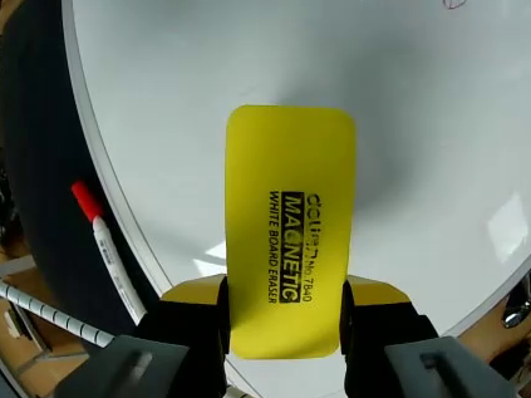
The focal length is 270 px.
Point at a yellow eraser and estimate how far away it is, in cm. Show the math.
Pixel: (291, 158)
Edge pixels: (226, 232), (349, 232)
Size in pixels = 349 - 226 = 123 px
Actual size: about 4.3 cm
Distance from the camera = focal length * actual size / size in pixels = 270 * 4.3 / 123 = 9.4 cm
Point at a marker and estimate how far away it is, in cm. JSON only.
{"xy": [91, 207], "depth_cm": 17.6}
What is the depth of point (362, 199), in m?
0.175
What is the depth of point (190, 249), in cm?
17.6
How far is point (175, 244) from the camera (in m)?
0.176
